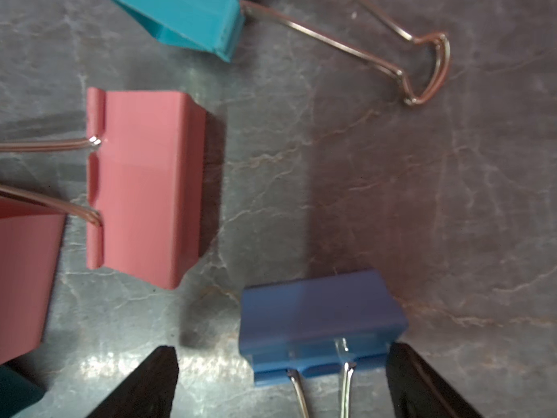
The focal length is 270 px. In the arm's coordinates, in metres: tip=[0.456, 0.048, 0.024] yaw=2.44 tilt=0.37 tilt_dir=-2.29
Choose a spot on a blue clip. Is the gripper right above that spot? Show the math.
Blue clip: at (318, 322)
Going straight down, the gripper lands at: (279, 364)
Error right in the image ~ 0.012 m
Error up in the image ~ 0.020 m
Image right, in the arm's axes = (cos(yaw), sin(yaw)) = (cos(2.44), sin(2.44)) = (-0.764, 0.645)
Image up, in the arm's axes = (-sin(yaw), cos(yaw)) = (-0.645, -0.764)
Move = error right * image right + error up * image up = 0.012 * (-0.764, 0.645) + 0.020 * (-0.645, -0.764) = (-0.022, -0.008) m
Target = tip + move = (0.456, 0.048) + (-0.022, -0.008) = (0.434, 0.040) m
Length of the move = sqrt((-0.022)**2 + (-0.008)**2) = 0.023 m
Lined up (within 0.02 m)? 0.023 >= 0.02, so no
